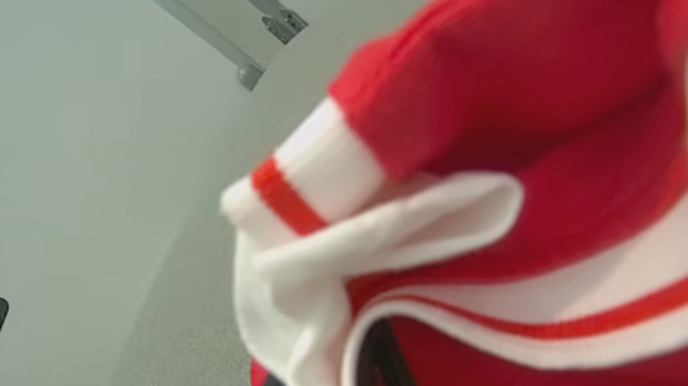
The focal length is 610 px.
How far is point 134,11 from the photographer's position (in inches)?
35.65

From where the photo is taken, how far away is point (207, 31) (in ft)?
3.204

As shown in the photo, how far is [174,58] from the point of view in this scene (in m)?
0.939

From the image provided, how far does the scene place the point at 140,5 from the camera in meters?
0.911

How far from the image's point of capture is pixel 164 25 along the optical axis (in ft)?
3.058
